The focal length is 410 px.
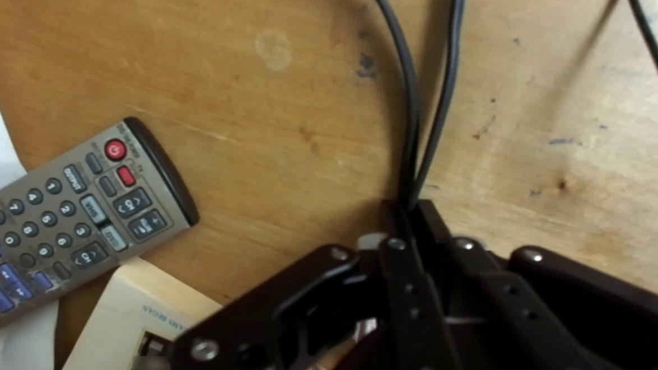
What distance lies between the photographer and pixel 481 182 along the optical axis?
6.57 inches

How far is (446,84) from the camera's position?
0.503ft

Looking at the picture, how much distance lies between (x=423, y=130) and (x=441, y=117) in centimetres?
1.0

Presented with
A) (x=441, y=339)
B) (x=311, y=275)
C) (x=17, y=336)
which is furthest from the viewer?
(x=17, y=336)

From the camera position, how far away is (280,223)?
178 millimetres

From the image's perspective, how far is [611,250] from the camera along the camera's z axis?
169 millimetres

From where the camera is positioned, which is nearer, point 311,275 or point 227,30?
point 311,275

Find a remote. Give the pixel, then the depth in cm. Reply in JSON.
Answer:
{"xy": [70, 221], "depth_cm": 16.7}

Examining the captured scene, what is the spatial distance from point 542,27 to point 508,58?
1.6 centimetres

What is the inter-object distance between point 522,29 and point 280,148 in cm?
10.3

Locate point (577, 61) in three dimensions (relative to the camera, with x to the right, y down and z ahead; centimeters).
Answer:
(9.3, -4.6, 15.3)

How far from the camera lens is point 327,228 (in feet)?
0.579

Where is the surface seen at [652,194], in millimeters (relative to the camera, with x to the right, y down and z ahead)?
(128, 4, 163)

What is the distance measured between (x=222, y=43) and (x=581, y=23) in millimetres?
135

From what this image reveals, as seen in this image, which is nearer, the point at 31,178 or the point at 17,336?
the point at 31,178

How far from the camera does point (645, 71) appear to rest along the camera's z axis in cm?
15.2

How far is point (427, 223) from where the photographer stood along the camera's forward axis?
0.146 m

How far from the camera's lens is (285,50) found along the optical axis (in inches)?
6.33
